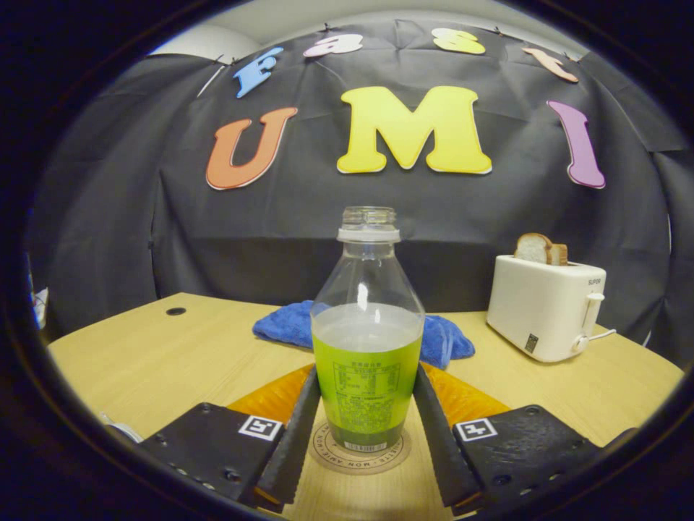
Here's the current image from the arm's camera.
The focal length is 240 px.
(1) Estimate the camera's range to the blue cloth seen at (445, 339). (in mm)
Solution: Around 296 mm.
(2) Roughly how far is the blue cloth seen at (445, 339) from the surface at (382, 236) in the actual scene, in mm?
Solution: Around 263 mm.
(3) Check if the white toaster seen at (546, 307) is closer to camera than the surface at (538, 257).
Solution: Yes.
